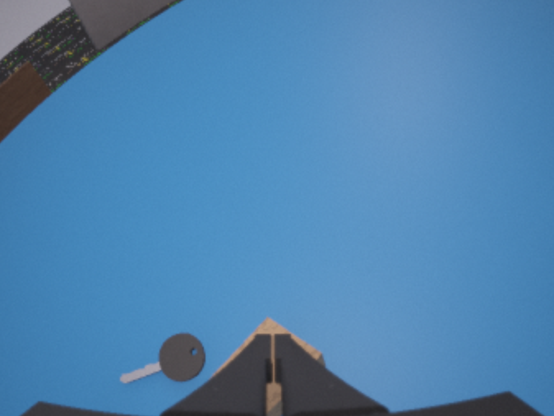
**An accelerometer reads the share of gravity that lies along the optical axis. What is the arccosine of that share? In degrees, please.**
about 36°

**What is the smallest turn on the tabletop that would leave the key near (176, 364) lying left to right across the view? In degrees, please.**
about 31°

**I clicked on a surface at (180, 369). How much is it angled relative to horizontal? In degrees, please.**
about 0°

